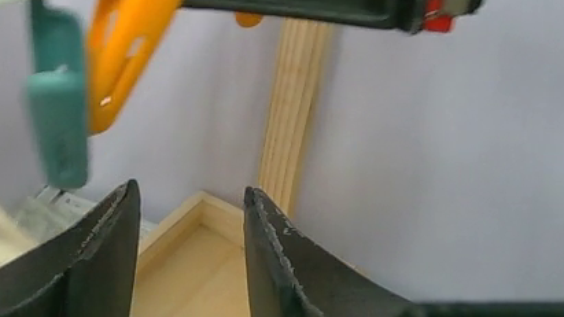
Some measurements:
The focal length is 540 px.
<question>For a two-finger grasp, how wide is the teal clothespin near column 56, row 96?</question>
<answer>0.6 in</answer>
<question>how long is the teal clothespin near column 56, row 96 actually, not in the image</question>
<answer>2.0 in</answer>
